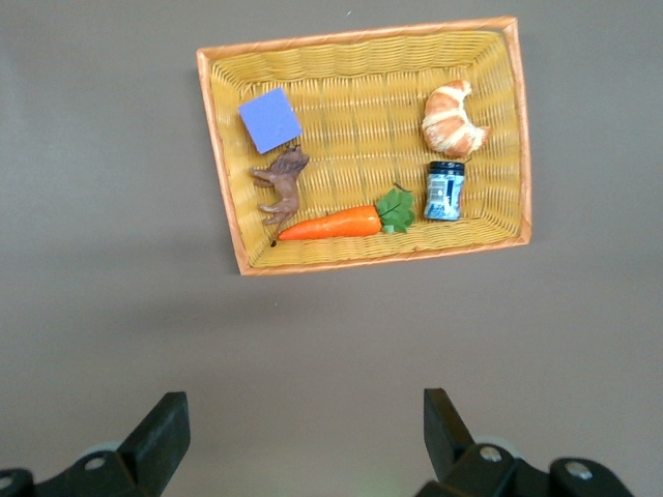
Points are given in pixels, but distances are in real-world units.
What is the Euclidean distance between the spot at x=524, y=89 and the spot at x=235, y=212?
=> Around 39.6 cm.
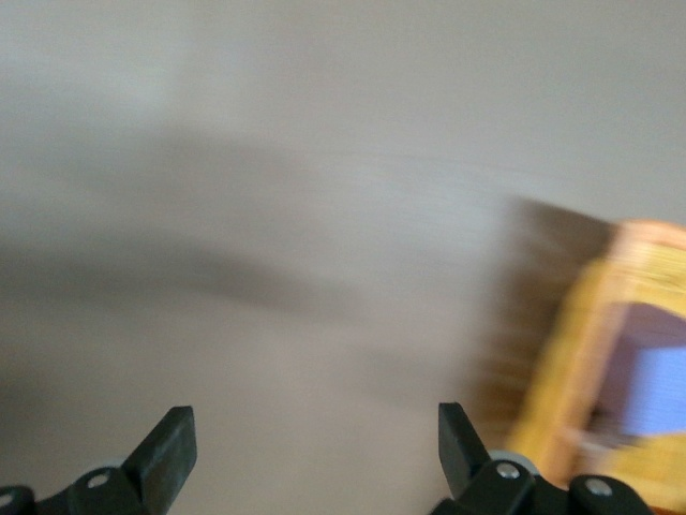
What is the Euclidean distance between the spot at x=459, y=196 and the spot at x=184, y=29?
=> Around 19.6 cm.
